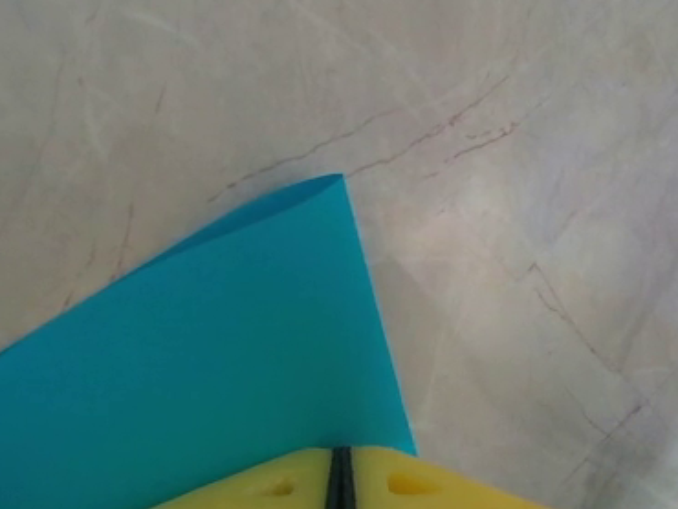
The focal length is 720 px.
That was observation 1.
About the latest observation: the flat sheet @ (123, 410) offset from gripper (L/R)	Left 2.1 centimetres.
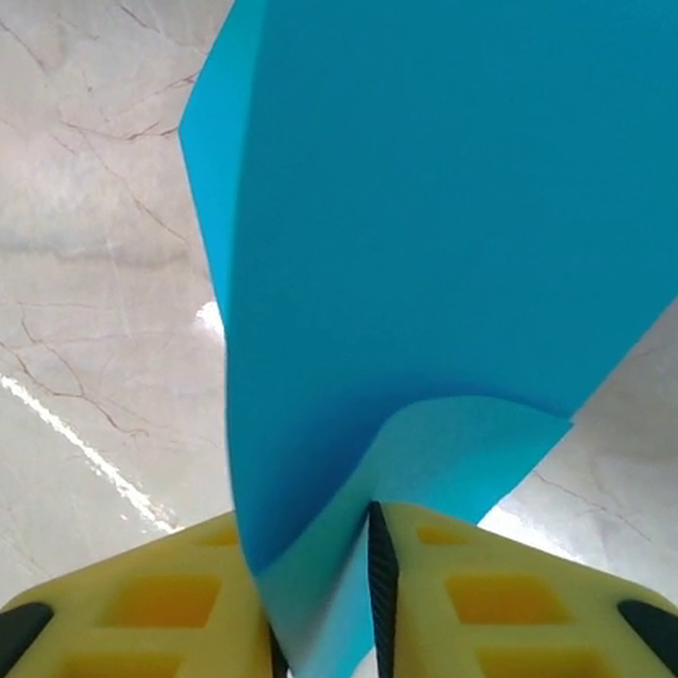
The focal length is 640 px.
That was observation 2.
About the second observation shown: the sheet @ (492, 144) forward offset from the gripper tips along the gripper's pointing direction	4.0 centimetres.
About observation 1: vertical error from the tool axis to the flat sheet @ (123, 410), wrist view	Up 2.5 centimetres.
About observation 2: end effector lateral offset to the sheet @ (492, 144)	Right 2.7 centimetres.
